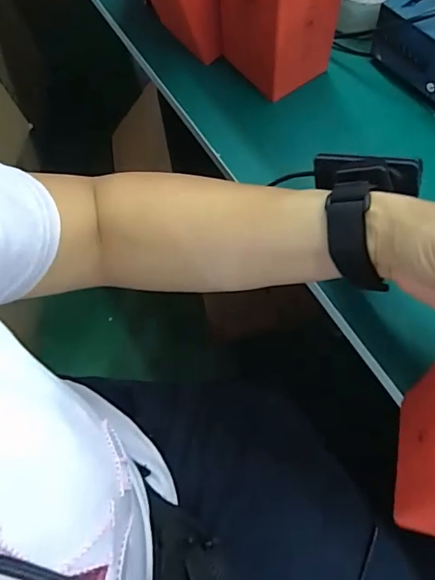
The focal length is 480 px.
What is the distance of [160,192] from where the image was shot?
1.073 ft

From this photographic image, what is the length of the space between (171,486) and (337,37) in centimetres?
44.5

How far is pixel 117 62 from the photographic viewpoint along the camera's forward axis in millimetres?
1338

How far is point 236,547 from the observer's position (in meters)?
0.45

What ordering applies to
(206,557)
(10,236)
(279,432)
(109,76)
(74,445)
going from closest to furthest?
(74,445)
(10,236)
(206,557)
(279,432)
(109,76)

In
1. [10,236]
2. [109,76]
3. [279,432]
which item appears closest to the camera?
[10,236]

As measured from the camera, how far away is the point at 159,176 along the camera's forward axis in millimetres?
341

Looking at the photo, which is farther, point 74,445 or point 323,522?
point 323,522

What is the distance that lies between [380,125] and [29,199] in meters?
0.31

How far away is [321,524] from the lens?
0.46m

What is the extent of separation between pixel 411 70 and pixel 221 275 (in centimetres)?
28.1

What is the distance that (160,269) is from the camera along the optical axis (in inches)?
13.56

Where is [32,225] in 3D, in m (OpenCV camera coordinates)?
(-0.104, -0.039, 0.286)

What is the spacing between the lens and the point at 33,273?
30.5 centimetres

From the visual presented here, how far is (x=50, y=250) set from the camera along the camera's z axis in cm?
30.2

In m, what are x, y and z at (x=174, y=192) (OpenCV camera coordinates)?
(-0.028, -0.068, 0.324)

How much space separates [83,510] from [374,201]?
0.20m

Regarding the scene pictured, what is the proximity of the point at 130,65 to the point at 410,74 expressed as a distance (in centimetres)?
111.6

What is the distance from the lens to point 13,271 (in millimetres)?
288

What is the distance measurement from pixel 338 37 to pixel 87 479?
1.426ft

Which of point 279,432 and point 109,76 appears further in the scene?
point 109,76

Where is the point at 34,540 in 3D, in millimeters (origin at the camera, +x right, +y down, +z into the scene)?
(-66, 90, 208)
